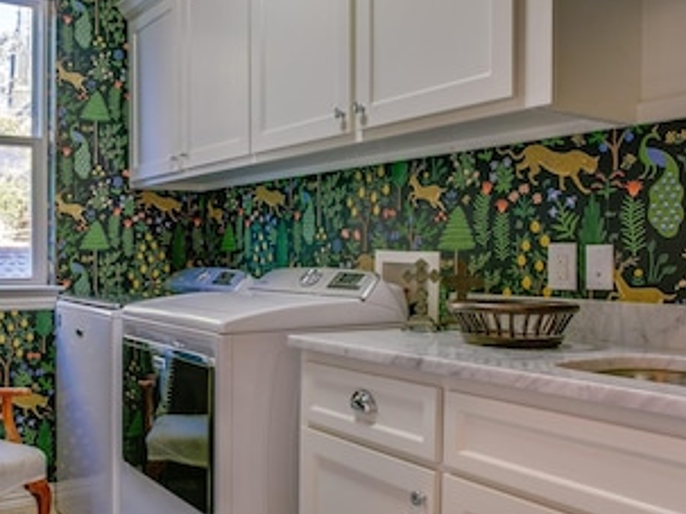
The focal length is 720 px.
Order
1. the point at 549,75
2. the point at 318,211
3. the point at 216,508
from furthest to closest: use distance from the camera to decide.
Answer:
the point at 318,211, the point at 216,508, the point at 549,75

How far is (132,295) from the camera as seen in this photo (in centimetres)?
311

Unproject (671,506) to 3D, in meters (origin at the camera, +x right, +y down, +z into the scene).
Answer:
(0.49, 0.38, 1.20)

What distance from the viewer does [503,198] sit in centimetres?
220

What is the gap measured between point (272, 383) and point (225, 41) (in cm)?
135

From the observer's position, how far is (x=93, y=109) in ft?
10.7

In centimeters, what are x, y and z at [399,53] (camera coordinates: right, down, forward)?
(14, -54, 197)

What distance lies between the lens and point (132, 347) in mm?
2388

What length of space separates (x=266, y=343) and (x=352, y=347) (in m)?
0.36

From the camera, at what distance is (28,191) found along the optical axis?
10.3ft

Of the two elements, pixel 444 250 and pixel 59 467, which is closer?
pixel 444 250

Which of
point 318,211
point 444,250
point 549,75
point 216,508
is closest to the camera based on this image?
point 549,75

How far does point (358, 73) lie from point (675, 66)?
2.52 ft

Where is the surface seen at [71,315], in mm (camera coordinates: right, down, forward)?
(-1146, 249, 2867)

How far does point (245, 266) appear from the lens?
3.28 metres

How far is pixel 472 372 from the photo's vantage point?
1468mm

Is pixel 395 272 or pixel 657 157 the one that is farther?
pixel 395 272

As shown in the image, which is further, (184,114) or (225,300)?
(184,114)

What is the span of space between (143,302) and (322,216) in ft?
2.58

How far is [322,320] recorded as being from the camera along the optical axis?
209 centimetres

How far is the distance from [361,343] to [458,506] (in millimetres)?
447

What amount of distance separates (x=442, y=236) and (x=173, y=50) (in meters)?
1.44

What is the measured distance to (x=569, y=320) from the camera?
1838 mm
